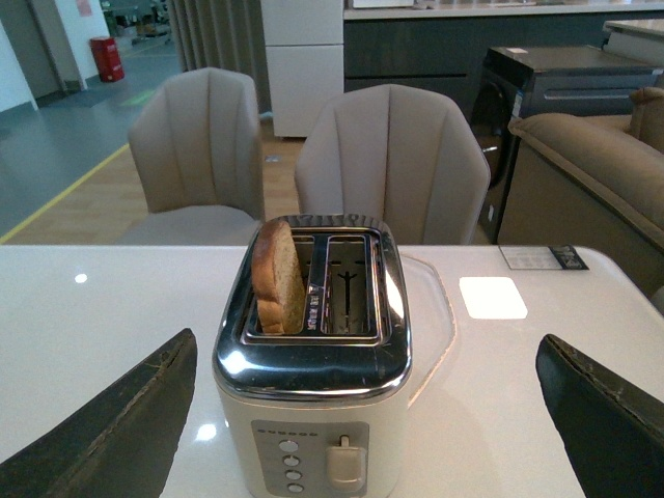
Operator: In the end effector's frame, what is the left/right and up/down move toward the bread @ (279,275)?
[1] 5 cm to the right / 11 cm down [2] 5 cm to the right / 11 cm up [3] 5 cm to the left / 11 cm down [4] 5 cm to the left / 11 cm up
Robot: 3
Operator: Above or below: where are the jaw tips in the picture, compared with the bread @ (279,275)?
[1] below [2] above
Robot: 1
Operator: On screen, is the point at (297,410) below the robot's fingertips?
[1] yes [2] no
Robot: 1
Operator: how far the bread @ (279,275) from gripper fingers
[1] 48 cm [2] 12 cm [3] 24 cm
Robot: 3
